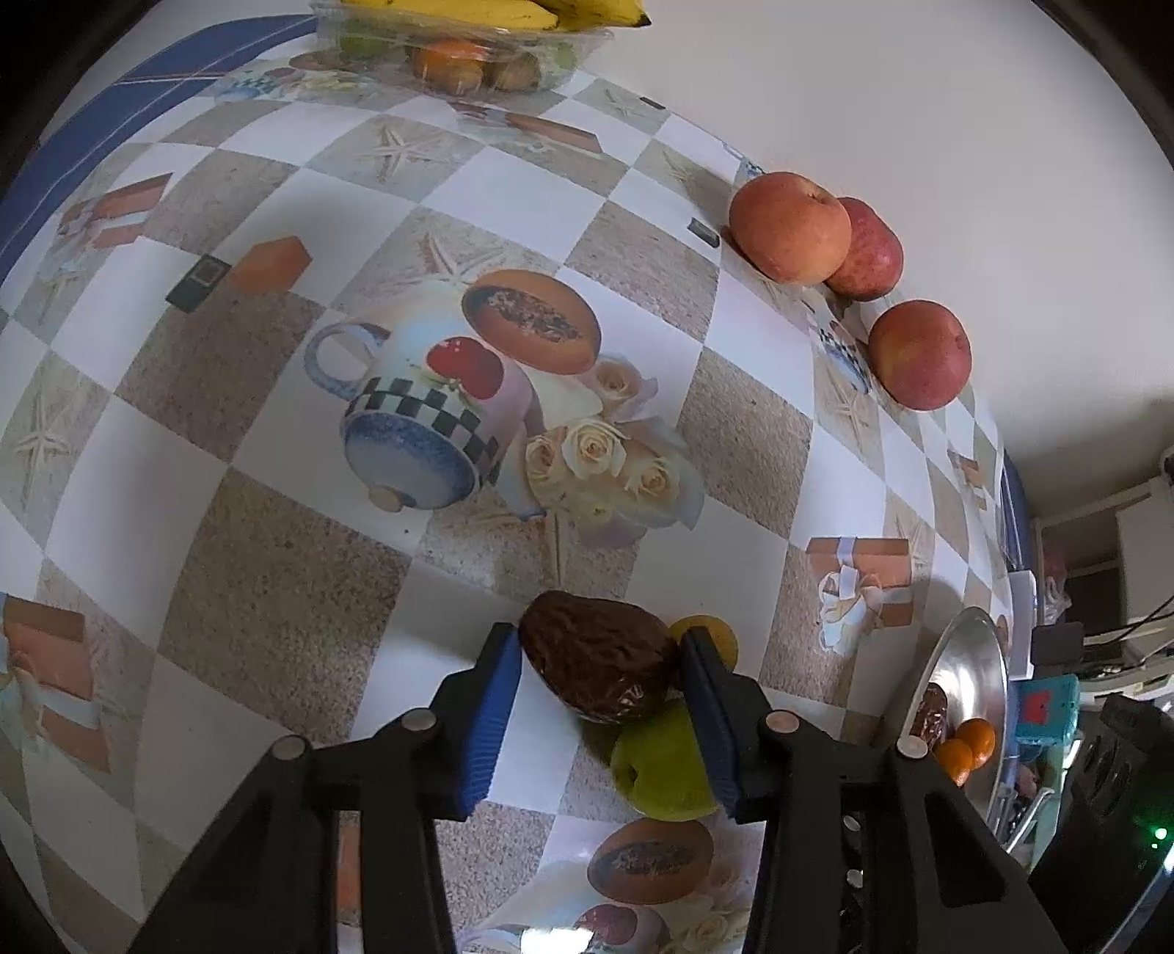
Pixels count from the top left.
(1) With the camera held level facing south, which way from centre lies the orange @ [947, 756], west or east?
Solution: west
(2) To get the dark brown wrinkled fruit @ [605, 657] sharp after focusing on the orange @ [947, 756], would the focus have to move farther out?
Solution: no
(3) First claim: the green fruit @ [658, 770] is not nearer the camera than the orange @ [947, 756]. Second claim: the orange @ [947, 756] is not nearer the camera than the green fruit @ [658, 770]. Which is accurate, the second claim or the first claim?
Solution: the second claim
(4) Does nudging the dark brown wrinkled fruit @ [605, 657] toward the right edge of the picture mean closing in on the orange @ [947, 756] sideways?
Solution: yes
